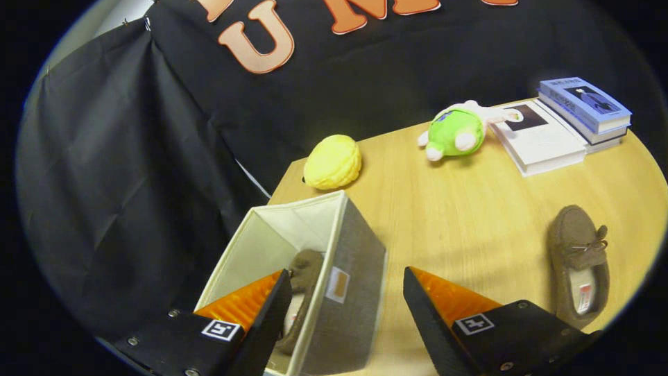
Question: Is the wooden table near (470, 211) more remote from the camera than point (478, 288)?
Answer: yes

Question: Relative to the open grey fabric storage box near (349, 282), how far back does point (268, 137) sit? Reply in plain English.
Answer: Close to 705 millimeters.

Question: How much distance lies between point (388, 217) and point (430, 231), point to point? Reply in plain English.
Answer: The distance is about 97 millimeters.

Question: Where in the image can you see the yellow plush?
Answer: (333, 161)

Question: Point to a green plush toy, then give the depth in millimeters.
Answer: (457, 132), 381 millimeters

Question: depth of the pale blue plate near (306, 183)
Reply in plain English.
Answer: I can't tell, because I don't see any pale blue plate.

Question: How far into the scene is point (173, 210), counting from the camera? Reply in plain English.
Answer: It's about 741 millimeters away.

